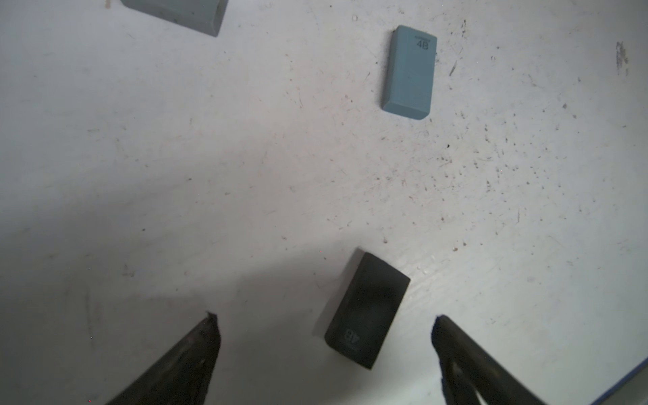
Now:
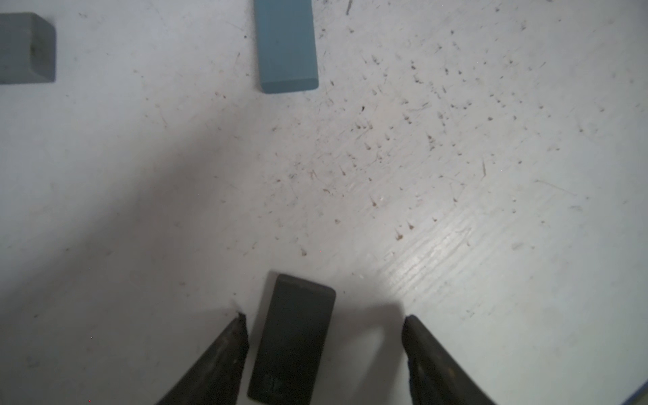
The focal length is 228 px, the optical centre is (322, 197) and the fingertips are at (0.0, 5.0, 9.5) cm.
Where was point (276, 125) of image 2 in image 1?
[385, 136]
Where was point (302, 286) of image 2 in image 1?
[386, 267]
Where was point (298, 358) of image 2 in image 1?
[372, 322]
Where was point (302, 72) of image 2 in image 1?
[420, 105]
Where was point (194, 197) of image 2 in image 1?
[311, 170]
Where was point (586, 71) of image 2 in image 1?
[589, 171]
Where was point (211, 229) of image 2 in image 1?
[318, 200]
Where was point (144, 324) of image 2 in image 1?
[243, 264]
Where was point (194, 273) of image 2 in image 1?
[296, 232]
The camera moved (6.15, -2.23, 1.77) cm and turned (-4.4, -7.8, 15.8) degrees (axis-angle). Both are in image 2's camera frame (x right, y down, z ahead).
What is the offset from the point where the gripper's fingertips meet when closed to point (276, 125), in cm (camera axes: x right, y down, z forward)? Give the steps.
In image 1: (385, 136)
Lens distortion: small
With the camera's turn undone = (385, 136) rotated by (4.4, 7.8, -15.8) degrees = (398, 93)
Parallax in x = 398 − 276 = 122 px
Pixels from centre = 398 − 322 = 76 px
Depth = (focal length × move right − pixels from centre × move ahead) ÷ parallax = (228 × 6.15 − 76 × 1.77) ÷ 122 = (1402.2 − 134.52) ÷ 122 = 1267.68 ÷ 122 = 10.4 cm
Right of the camera ≈ -2.1 cm
Down from the camera ≈ -3.1 cm
From the fingertips = (right, down, depth) − fingertips = (-2.1, -3.1, 10.4) − (0.0, 5.0, 9.5) = (-2.1, -8.1, 0.9) cm
Between the fingers? no
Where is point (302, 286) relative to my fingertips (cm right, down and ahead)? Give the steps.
In image 1: (386, 267)
Lens distortion: small
With the camera's turn undone = (386, 267) rotated by (4.4, 7.8, -15.8) degrees = (434, 227)
Parallax in x = 434 − 302 = 132 px
Pixels from centre = 434 − 322 = 112 px
Depth = (focal length × move right − pixels from centre × move ahead) ÷ parallax = (228 × 6.15 − 112 × 1.77) ÷ 132 = (1402.2 − 198.24) ÷ 132 = 1203.96 ÷ 132 = 9.1 cm
Right of the camera ≈ -0.8 cm
Down from the camera ≈ 3.3 cm
From the fingertips = (right, down, depth) − fingertips = (-0.8, 3.3, 9.1) − (0.0, 5.0, 9.5) = (-0.8, -1.7, -0.4) cm
Between the fingers? maybe
